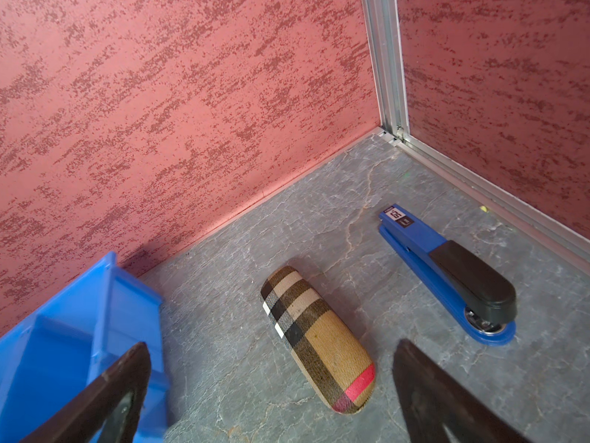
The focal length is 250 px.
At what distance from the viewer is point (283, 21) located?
13.43 inches

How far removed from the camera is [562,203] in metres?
0.308

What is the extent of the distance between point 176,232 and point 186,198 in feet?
0.268

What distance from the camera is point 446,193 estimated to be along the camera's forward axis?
0.338 m

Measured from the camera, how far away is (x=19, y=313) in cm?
46.3

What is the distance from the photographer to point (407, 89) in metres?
0.435

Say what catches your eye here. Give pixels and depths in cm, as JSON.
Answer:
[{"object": "plaid case", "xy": [317, 342], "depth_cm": 25.3}]

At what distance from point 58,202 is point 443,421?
0.519 metres

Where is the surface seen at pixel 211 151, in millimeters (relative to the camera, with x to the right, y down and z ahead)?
(-144, -112, 406)

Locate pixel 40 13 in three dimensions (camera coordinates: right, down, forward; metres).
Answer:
(-0.285, -0.218, 0.242)

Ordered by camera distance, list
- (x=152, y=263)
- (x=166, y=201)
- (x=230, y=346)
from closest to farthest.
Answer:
(x=230, y=346)
(x=166, y=201)
(x=152, y=263)

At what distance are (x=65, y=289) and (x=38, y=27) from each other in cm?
30.4

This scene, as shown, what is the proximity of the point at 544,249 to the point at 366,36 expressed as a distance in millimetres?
348

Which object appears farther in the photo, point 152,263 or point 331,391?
point 152,263

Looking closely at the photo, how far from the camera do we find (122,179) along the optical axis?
0.379 metres

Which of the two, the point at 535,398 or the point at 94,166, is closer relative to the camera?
the point at 535,398

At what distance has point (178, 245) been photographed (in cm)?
49.9

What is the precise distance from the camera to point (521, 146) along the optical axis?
31.2cm
